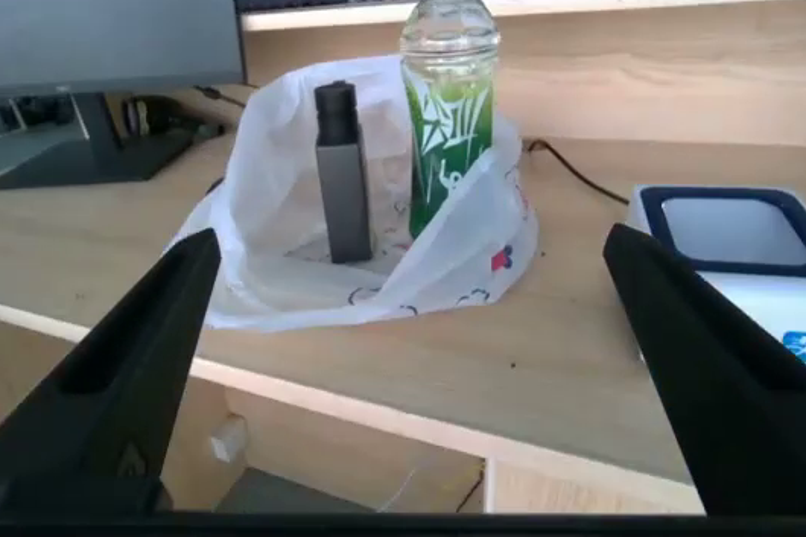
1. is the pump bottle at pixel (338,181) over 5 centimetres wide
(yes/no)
no
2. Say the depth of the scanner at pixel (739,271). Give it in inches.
11.1 inches
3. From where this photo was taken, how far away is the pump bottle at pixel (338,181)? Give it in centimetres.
39.4 centimetres
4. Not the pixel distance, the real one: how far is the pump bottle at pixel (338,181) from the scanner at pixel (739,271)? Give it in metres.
0.271 metres
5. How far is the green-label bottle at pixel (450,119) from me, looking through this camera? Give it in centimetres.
34.0 centimetres
